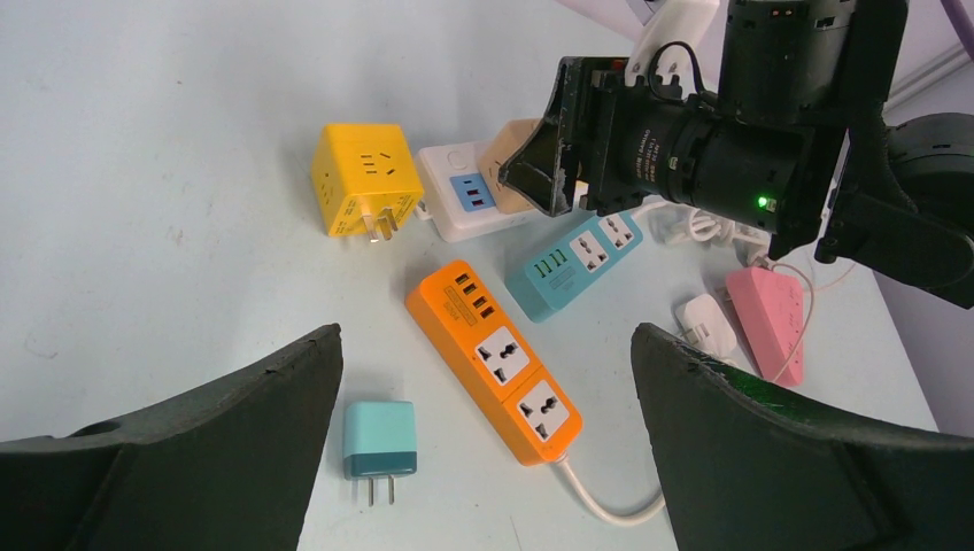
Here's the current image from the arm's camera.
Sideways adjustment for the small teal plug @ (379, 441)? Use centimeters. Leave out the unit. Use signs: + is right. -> -6.6
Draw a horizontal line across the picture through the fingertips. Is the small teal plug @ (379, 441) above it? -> no
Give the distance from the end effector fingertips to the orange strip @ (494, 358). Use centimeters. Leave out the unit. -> 21.0
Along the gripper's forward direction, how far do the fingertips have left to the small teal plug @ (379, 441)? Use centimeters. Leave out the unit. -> 3.4
